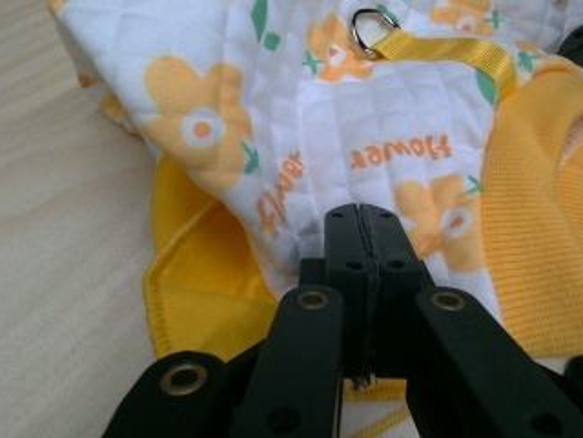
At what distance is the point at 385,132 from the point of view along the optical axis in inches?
4.07

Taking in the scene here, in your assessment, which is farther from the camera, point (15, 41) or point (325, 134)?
point (15, 41)

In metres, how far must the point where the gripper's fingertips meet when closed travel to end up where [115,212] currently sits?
0.072

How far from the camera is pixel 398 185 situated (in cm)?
9.7

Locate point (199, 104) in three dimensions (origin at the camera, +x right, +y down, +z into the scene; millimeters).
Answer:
(-19, -24, 85)

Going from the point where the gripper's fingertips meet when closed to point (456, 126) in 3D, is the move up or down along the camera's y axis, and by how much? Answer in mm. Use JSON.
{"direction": "up", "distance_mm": 31}

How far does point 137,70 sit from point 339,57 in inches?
3.40

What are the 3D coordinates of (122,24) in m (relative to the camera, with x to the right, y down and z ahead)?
(-0.035, -0.040, 0.084)

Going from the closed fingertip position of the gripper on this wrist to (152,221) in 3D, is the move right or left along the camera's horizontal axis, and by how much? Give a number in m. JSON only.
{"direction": "left", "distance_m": 0.054}

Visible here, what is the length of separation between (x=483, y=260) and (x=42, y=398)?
107 mm

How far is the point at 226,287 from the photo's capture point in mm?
96

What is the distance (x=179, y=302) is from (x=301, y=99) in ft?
0.228

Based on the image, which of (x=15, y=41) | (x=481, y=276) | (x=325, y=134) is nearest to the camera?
(x=481, y=276)

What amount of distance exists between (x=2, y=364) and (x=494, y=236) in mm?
120

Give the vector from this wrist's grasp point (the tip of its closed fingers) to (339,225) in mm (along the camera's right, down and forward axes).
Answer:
(-8, -5, -20)

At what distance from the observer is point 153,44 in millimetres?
85

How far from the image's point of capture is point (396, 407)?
0.086 m

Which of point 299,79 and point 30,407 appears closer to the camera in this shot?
point 30,407

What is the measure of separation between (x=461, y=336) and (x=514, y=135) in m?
0.068

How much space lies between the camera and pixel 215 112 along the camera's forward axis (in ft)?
0.283

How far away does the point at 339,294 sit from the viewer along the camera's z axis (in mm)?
71

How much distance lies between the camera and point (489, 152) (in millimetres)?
102

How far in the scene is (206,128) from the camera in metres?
0.084

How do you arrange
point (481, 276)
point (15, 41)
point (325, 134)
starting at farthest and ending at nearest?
point (15, 41) > point (325, 134) > point (481, 276)

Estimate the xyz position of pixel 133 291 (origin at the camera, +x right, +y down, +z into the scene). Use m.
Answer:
(-0.040, 0.018, 0.104)

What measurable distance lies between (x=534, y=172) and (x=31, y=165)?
141 mm

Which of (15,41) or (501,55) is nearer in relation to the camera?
(501,55)
